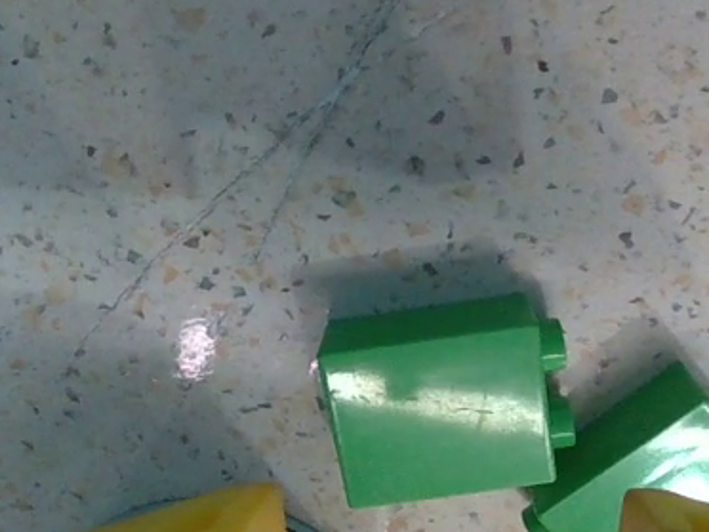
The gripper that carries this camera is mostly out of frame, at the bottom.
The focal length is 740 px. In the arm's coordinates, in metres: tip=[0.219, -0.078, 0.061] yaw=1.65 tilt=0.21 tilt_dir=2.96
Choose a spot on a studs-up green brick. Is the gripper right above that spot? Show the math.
Studs-up green brick: at (443, 403)
Spot straight below the gripper: (439, 397)
Offset right in the image ~ 0.001 m
Offset up in the image ~ -0.001 m
Image right, in the arm's axes = (cos(yaw), sin(yaw)) = (cos(1.65), sin(1.65)) = (-0.079, 0.997)
Image up, in the arm's axes = (-sin(yaw), cos(yaw)) = (-0.997, -0.079)
Move = offset right * image right + offset up * image up = 0.001 * (-0.079, 0.997) + (-0.001) * (-0.997, -0.079) = (0.001, 0.001) m
Goal = tip + move = (0.219, -0.078) + (0.001, 0.001) = (0.220, -0.077) m
Distance to move = sqrt(0.001**2 + 0.001**2) = 0.001 m
Lined up (within 0.02 m)? 0.001 < 0.02, so yes
